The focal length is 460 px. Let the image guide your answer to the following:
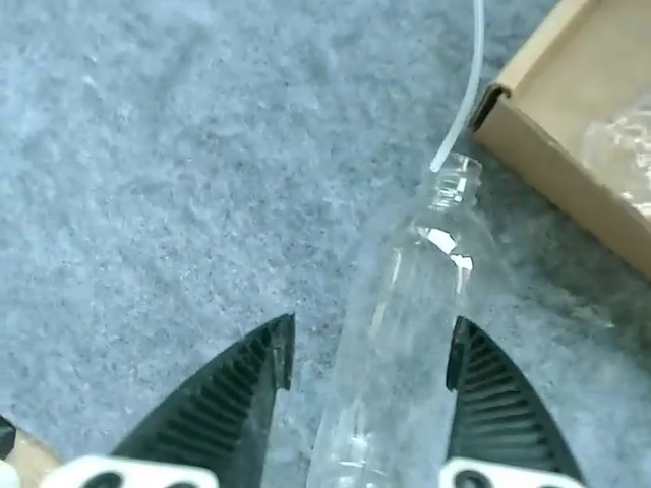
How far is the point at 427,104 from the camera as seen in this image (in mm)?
161

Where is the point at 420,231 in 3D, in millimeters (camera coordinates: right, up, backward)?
(29, 5, -160)

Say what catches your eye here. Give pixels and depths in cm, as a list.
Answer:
- thin tube (475, 72): 16.0 cm
- cardboard box (548, 142): 11.9 cm
- bare bottle (406, 304): 16.0 cm
- grey carpet (121, 153): 17.4 cm

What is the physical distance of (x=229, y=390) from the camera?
9.6 centimetres

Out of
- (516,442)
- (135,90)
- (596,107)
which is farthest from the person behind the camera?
(135,90)

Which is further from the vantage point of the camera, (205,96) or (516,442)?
(205,96)

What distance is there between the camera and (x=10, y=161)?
18.0 centimetres

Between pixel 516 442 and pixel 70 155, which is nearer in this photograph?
pixel 516 442

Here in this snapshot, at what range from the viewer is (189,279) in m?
0.170

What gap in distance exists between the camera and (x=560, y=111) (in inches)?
6.10

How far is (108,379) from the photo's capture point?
17.3cm

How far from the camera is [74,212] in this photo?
0.577ft

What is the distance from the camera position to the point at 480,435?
8.8 centimetres

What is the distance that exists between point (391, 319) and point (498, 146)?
68mm

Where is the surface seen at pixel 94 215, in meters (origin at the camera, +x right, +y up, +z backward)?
(-0.093, 0.011, -0.175)

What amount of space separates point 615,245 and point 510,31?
0.264ft

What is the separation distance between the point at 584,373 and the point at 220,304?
0.417ft

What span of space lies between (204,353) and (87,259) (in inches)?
2.27
